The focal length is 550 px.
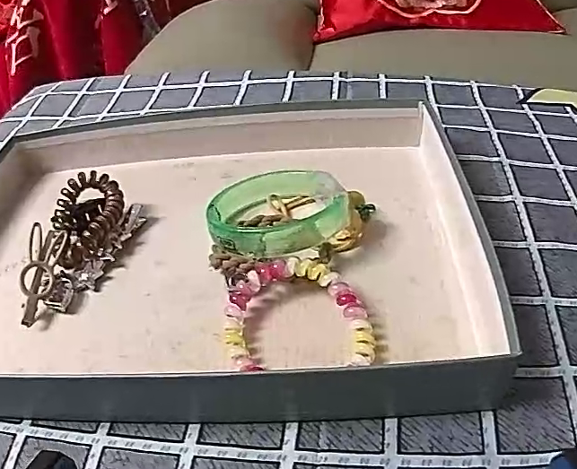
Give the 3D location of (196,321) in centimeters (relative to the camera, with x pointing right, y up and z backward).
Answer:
(-4.2, -4.0, -25.0)

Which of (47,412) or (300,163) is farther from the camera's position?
(300,163)

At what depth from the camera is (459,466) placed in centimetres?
18.6

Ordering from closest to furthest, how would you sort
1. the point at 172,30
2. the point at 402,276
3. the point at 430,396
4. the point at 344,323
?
the point at 430,396
the point at 344,323
the point at 402,276
the point at 172,30

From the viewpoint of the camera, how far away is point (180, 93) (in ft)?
1.535

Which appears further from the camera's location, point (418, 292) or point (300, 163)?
point (300, 163)

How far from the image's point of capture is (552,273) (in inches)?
10.31

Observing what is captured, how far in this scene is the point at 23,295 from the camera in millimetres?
275

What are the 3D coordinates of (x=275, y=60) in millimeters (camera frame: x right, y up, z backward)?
(-18, 233, -713)

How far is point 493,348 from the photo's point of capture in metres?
0.211

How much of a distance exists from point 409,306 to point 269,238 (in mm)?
72

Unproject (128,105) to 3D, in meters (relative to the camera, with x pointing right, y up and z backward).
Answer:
(-0.139, 0.115, -0.463)

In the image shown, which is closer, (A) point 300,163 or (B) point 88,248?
(B) point 88,248

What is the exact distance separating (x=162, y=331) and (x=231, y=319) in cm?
3.5

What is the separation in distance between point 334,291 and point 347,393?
0.058 metres

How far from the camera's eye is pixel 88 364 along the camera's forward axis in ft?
0.771

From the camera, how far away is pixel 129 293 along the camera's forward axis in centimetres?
26.8

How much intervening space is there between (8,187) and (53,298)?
13.6 centimetres

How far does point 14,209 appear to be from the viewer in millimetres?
344

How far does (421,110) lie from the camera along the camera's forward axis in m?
0.345

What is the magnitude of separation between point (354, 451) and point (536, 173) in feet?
0.762

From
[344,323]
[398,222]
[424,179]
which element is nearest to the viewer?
[344,323]

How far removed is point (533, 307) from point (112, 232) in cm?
22.0
